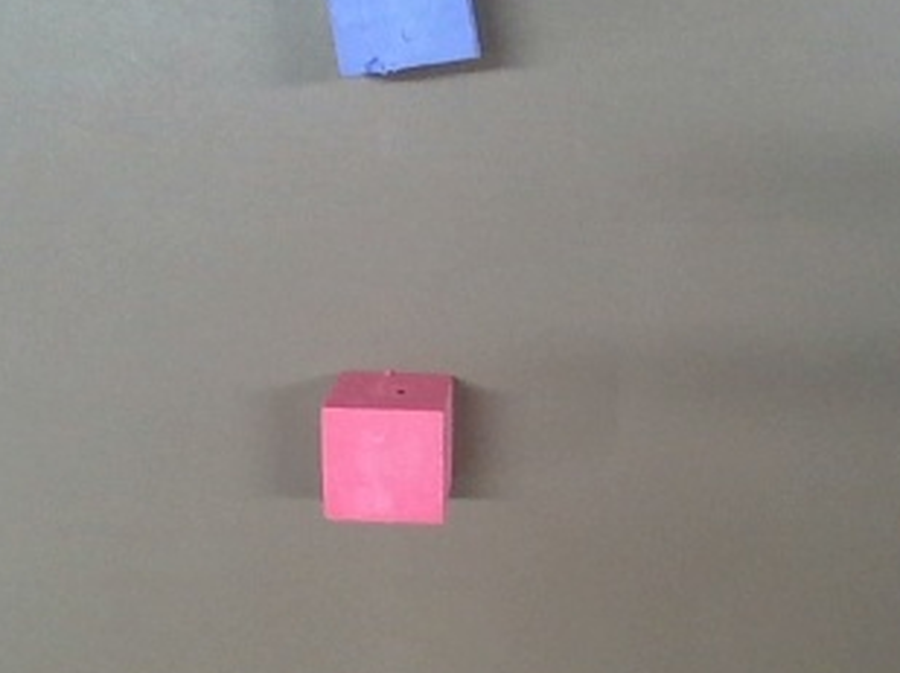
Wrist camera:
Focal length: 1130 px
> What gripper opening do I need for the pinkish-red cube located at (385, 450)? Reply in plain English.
Just about 0.064 m.
